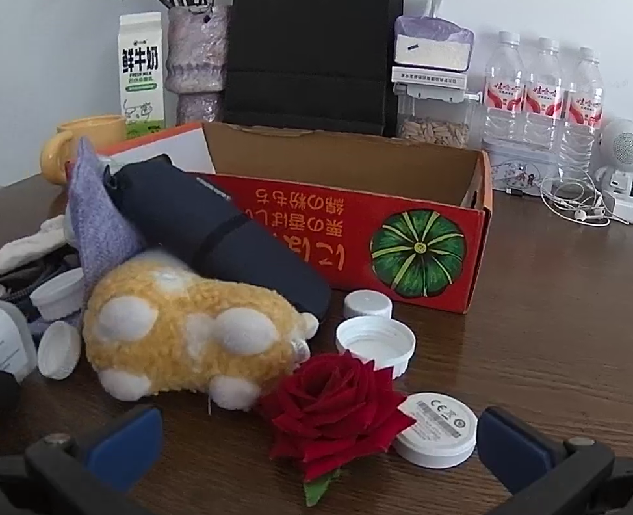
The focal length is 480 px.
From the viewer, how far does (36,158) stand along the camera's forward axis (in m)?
1.064

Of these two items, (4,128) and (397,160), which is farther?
(4,128)

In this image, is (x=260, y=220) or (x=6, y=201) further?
(x=6, y=201)

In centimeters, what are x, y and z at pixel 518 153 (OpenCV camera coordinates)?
(26.9, -14.2, 59.7)

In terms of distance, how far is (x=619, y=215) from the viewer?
54.1 centimetres

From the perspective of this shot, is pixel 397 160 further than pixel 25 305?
Yes

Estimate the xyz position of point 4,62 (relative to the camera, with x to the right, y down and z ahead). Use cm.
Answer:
(-81.0, -52.6, 99.6)

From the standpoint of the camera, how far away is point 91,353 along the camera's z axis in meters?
0.195

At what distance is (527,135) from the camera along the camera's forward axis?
653 millimetres

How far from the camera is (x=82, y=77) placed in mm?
935

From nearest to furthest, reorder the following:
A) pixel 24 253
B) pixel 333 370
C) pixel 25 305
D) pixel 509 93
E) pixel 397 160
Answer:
pixel 333 370 < pixel 25 305 < pixel 24 253 < pixel 397 160 < pixel 509 93

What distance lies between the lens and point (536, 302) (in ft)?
1.063

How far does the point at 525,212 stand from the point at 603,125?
0.849 feet

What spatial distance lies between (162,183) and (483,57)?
2.006ft

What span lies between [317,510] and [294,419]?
0.036m

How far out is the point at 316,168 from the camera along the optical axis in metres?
0.533

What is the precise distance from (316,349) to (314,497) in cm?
10.7

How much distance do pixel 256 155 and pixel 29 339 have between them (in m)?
0.386

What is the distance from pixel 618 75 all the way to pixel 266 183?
0.640m

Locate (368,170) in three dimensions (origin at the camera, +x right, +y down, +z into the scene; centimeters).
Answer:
(5.6, -9.4, 51.4)

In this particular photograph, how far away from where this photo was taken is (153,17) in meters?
0.697

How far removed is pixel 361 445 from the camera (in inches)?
6.79

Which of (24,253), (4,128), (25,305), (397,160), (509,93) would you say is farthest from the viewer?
(4,128)
